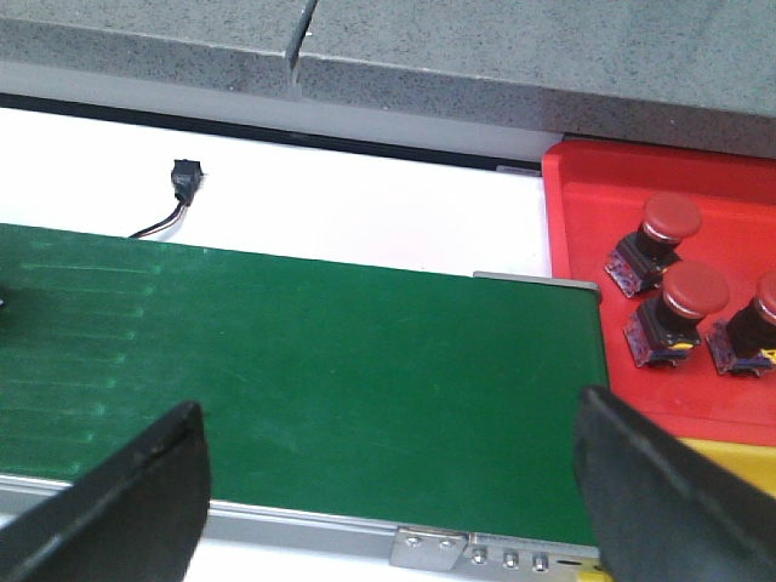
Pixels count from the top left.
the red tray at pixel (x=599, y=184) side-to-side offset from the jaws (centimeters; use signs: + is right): 17.6
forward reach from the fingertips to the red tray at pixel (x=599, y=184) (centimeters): 40.8
